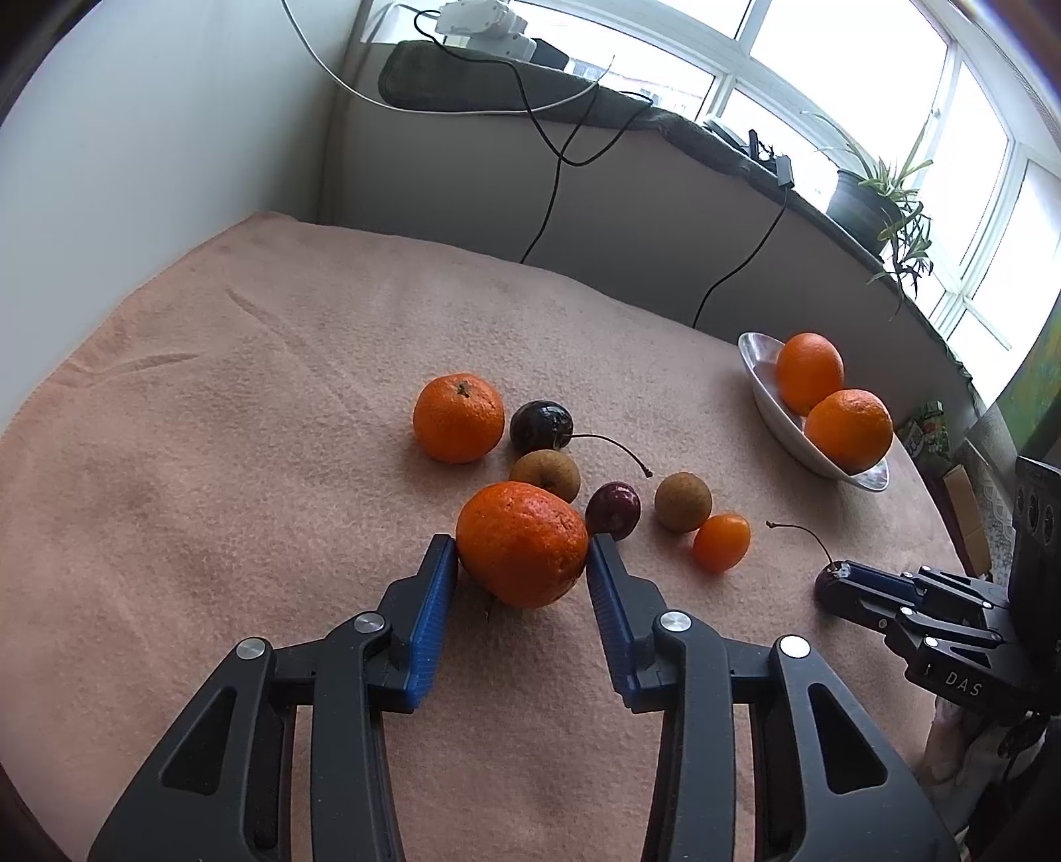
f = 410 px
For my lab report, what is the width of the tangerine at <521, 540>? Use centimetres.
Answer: 3.8
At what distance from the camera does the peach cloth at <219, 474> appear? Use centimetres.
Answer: 12.2
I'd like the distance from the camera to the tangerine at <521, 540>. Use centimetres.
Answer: 10.4
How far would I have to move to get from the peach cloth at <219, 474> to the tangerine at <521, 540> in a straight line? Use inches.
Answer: 4.6
